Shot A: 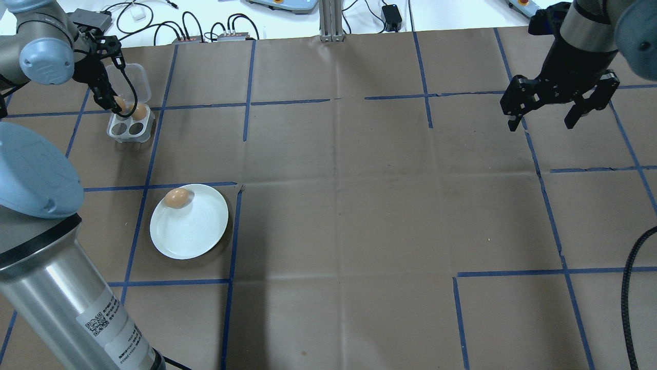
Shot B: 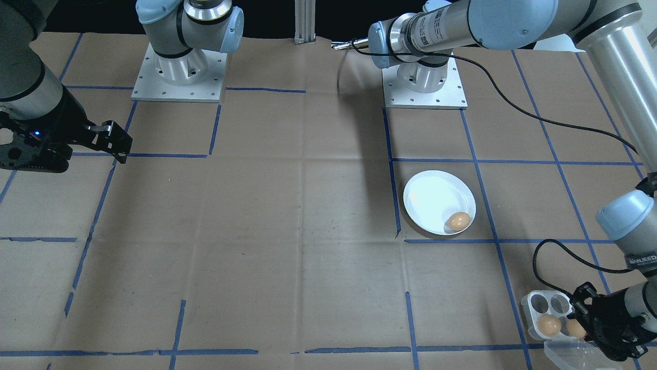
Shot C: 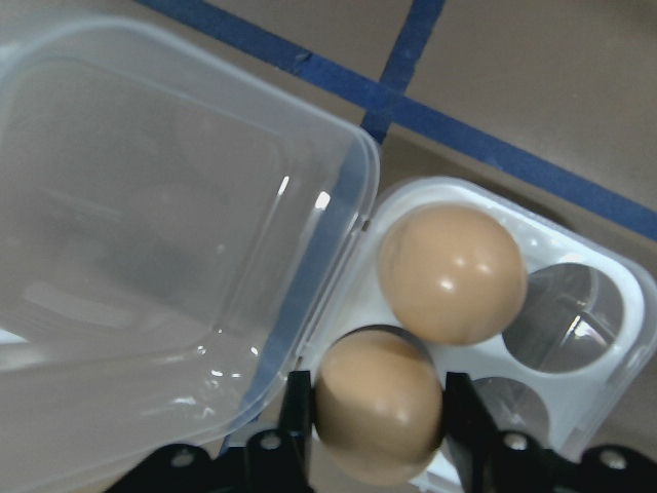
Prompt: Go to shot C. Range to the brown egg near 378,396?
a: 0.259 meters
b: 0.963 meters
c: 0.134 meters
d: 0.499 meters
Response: c: 0.134 meters

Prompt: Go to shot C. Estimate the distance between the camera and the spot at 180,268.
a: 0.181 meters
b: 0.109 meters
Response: a: 0.181 meters

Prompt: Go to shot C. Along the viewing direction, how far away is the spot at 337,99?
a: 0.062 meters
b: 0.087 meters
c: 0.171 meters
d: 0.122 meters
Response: c: 0.171 meters

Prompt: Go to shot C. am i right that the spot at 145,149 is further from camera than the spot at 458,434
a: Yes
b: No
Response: a: Yes

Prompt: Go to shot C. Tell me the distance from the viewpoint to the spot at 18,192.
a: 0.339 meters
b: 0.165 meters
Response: b: 0.165 meters

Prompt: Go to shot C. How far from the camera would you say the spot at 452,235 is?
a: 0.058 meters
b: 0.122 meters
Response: b: 0.122 meters

